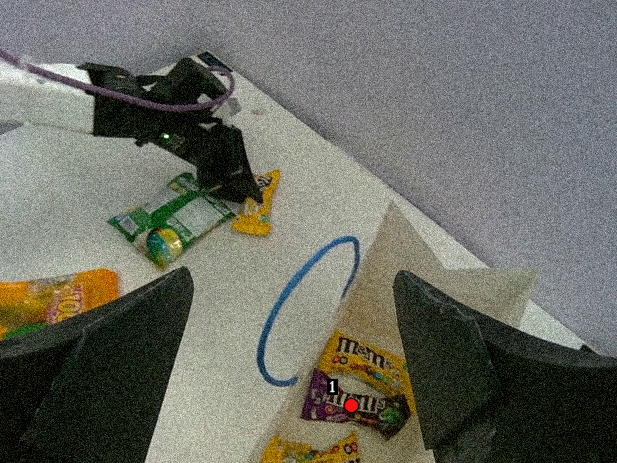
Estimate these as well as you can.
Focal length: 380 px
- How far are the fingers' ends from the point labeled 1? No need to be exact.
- 374 mm
